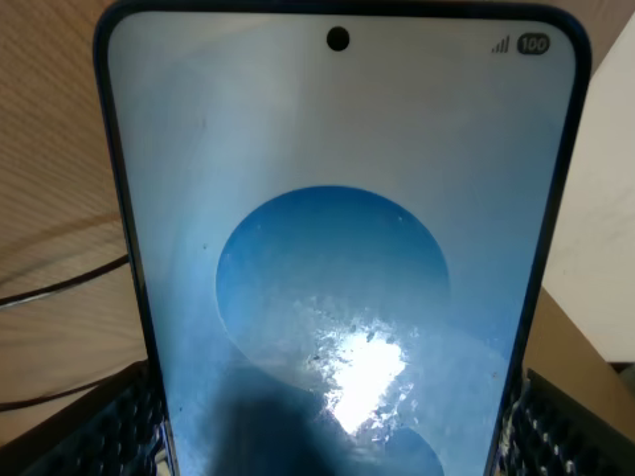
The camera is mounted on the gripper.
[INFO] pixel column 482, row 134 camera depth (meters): 0.068
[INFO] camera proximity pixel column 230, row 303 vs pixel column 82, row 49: pixel column 230, row 303
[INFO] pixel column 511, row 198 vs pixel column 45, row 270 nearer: pixel column 511, row 198
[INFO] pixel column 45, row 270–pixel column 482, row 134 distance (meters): 0.241
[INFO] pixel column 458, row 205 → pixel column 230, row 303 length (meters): 0.045
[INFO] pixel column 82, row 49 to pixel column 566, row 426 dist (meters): 0.170
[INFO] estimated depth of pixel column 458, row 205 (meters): 0.072
